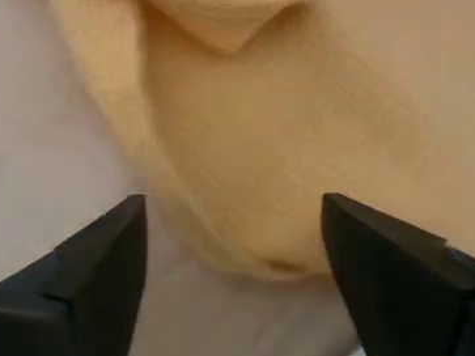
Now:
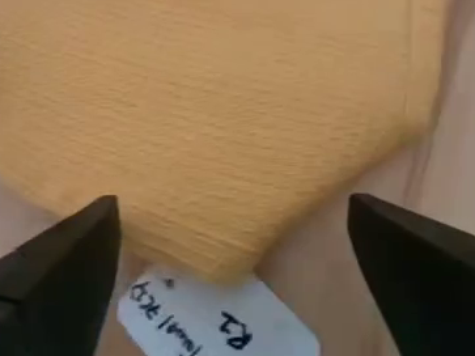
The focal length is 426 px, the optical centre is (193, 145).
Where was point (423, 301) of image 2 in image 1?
on the gripper
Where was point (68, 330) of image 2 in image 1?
on the gripper
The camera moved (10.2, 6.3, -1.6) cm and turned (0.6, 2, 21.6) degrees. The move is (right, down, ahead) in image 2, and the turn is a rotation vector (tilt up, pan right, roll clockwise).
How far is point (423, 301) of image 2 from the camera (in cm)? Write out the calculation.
Same point in image 1: it moves with the camera, so can't triangulate
Estimated depth ≈ 7.7 cm
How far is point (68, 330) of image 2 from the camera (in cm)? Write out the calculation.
Same point in image 1: it moves with the camera, so can't triangulate
Estimated depth ≈ 7.5 cm
